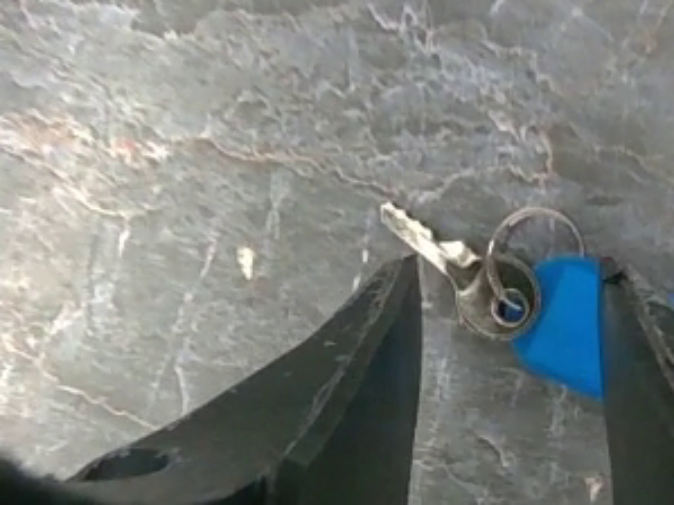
### Let me know the depth of point (x=361, y=21). Use centimeters.
17.3 cm

### Length of the straight line joining point (x=404, y=30) and point (x=582, y=393)? Use centimeters.
7.2 cm

### Point (x=75, y=465) is less than 10 cm from camera, true? Yes or no?
No

### camera to point (x=325, y=161) distance pls
Use centimeters.
17.4 cm

### distance from camera to point (x=404, y=30)? Use centimeters.
17.2 cm

